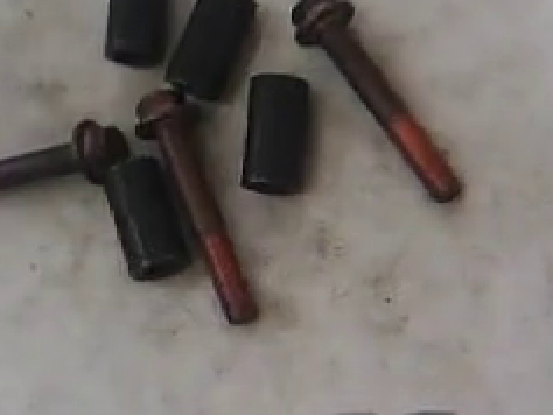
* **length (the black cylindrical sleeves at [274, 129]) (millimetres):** 35
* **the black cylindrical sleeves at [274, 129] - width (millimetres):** 21
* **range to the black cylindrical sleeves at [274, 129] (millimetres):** 331
